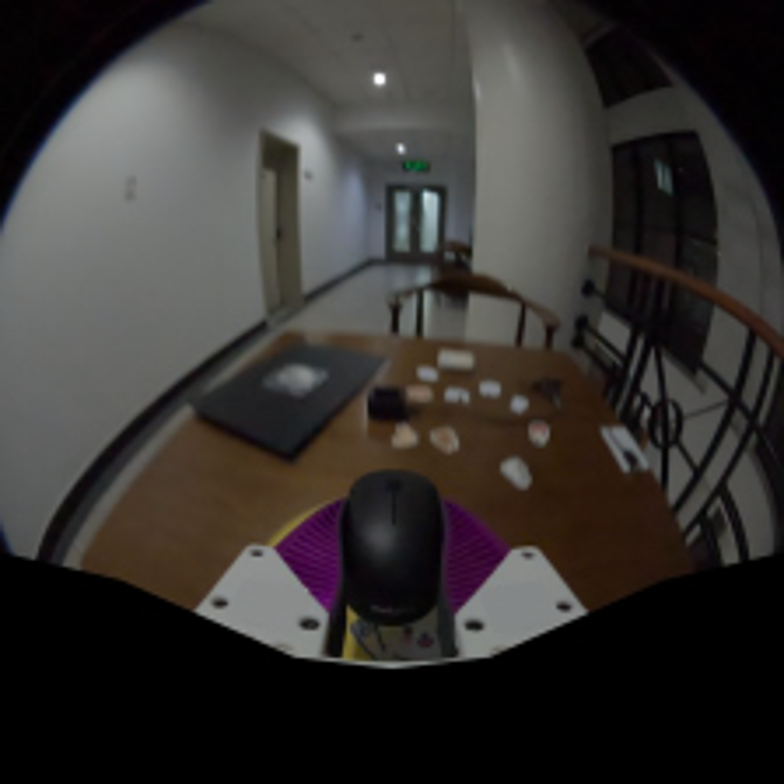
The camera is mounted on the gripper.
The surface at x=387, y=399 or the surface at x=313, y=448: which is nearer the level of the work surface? The surface at x=313, y=448.
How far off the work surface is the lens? About 9.9 inches.
